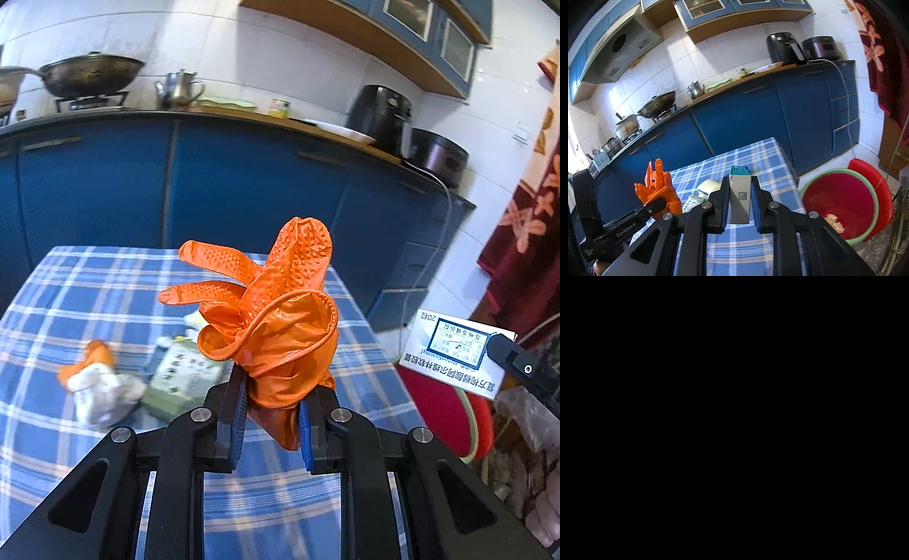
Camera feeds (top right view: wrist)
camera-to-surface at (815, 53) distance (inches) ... 25
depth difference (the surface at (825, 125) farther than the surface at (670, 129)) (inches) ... 4
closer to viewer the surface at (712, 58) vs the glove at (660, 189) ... glove at (660, 189)
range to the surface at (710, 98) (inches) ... 24
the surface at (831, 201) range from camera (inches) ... 14
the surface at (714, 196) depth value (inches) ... 3
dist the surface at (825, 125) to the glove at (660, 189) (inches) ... 38
